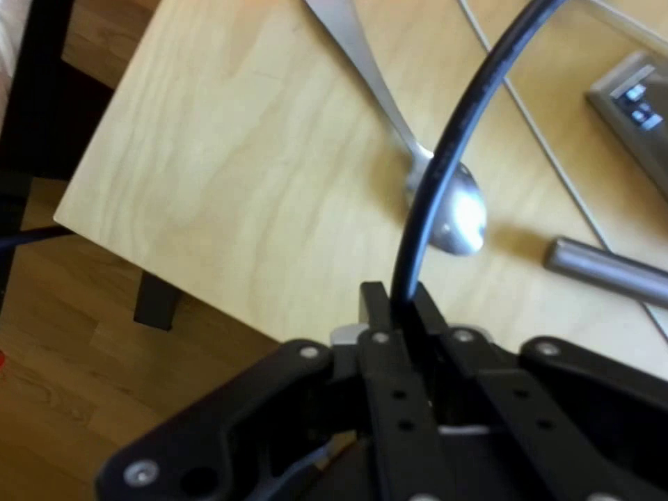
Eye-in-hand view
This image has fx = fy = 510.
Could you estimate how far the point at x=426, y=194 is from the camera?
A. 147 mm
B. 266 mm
A
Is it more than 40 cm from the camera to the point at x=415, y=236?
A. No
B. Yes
A
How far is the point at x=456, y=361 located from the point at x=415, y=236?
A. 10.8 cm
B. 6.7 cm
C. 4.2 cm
C
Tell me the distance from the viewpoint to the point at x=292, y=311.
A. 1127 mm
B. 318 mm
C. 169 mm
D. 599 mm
B
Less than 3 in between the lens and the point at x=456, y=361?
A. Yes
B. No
B
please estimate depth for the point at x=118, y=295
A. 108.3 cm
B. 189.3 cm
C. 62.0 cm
A
